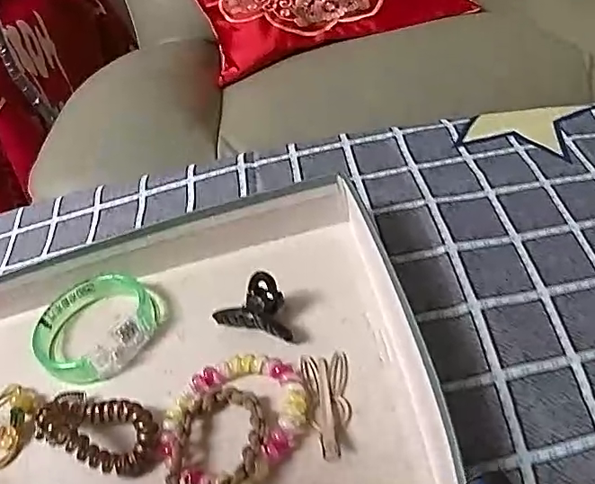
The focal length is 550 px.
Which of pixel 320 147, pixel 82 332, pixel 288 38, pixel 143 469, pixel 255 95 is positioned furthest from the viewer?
pixel 288 38

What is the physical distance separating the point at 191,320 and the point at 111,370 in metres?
0.05

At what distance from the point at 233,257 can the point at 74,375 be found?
4.55 inches

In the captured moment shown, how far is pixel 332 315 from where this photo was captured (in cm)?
27.9

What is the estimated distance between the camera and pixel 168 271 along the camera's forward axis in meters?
0.33

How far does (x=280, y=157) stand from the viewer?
1.328 feet

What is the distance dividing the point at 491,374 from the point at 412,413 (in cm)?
4.2

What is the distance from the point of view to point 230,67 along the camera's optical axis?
31.87 inches

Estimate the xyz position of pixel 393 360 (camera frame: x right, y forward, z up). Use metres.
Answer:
(0.045, 0.251, -0.054)

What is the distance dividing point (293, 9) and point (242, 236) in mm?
573

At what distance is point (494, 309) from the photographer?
0.26 metres

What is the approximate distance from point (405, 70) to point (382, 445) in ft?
1.78

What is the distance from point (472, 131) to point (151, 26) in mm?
880

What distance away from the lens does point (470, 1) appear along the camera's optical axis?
77.3cm

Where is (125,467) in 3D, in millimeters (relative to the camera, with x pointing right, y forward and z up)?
(-75, 222, -99)

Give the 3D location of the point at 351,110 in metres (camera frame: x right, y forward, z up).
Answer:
(0.065, 0.633, 0.154)

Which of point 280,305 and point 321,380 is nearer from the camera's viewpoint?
point 321,380

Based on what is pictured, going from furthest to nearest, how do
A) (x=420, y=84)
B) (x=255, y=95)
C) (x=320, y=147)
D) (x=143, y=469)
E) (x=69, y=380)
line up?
(x=255, y=95) → (x=420, y=84) → (x=320, y=147) → (x=69, y=380) → (x=143, y=469)

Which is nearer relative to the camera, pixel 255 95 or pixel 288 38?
pixel 255 95

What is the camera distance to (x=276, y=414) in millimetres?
239

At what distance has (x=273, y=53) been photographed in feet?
2.54

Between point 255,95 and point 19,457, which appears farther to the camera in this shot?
point 255,95

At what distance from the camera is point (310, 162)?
39.3cm
